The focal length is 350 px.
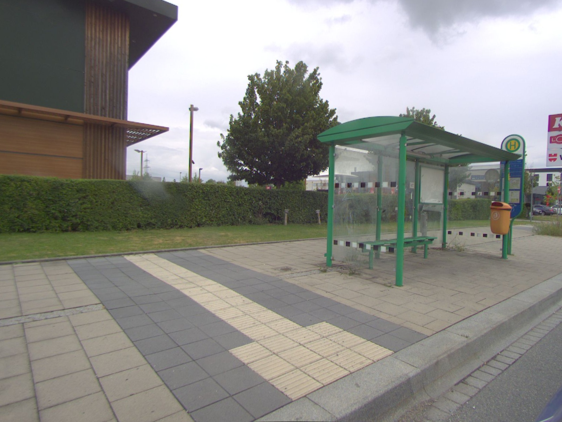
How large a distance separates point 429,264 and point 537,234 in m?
9.77

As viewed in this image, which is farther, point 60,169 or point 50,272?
point 60,169

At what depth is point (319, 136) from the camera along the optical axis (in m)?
6.49

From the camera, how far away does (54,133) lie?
1432 centimetres

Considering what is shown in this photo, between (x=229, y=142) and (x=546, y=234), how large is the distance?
43.2 ft

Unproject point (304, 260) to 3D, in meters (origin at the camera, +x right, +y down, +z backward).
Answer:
(0.47, 0.93, -6.84)

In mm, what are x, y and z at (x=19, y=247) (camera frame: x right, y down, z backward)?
(-5023, 678, -6981)

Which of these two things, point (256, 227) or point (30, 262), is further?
point (256, 227)

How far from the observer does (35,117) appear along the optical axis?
13925 millimetres

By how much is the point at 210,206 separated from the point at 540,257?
9.48 m

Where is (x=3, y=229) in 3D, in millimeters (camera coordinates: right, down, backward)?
(-6628, 415, -8688)

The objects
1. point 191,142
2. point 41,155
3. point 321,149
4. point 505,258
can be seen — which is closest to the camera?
point 505,258

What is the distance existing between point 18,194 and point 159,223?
3.47 m

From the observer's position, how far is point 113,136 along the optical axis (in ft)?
51.0

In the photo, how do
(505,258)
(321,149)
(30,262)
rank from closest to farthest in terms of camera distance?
(30,262) < (505,258) < (321,149)

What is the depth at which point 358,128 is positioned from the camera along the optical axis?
18.9ft

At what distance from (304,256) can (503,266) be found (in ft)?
13.3

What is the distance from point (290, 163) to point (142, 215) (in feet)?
17.7

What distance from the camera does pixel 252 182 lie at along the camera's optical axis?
15580mm

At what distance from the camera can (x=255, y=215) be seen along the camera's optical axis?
13373 millimetres

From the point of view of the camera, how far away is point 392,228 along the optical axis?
12886 mm

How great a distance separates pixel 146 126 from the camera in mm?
15407
